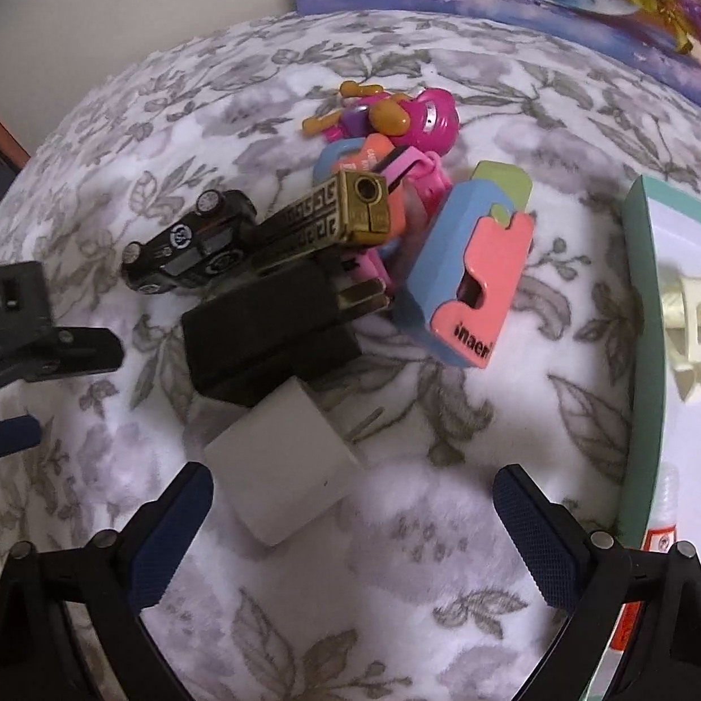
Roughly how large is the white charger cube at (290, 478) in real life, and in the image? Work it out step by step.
Actual span: about 4.0 cm
Edges: (243, 416), (319, 516)
Apparent span = sqrt((319 - 243)^2 + (516 - 416)^2) = 126 px
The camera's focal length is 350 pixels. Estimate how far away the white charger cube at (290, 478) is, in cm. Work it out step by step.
Distance from the camera = focal length * actual span / apparent span = 350 * 4.0 / 126 = 11.1 cm
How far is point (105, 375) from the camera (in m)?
0.156
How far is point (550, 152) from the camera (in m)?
0.144
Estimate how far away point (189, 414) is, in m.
0.140
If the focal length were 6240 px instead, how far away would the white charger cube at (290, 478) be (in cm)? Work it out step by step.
Distance from the camera = focal length * actual span / apparent span = 6240 * 4.0 / 126 = 198.1 cm
